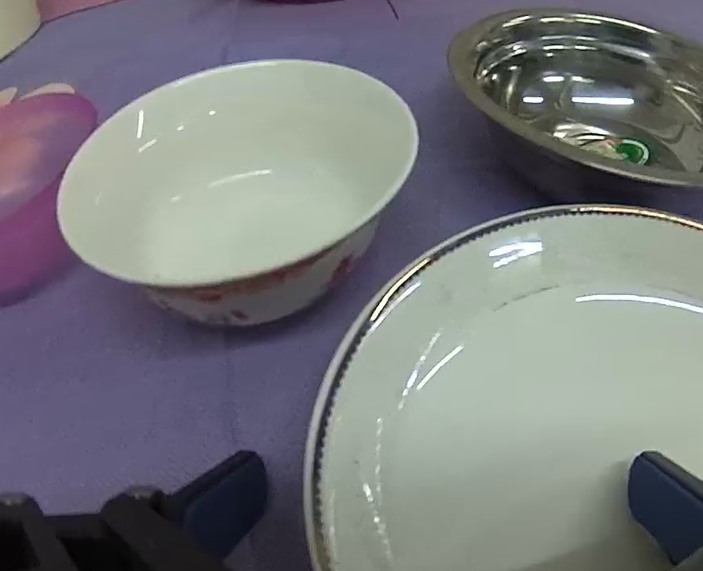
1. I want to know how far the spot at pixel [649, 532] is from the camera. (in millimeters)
117
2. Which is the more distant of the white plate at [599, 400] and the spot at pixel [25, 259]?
spot at pixel [25, 259]
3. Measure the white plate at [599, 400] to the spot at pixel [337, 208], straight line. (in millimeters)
107
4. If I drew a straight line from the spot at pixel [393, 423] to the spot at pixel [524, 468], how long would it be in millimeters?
35
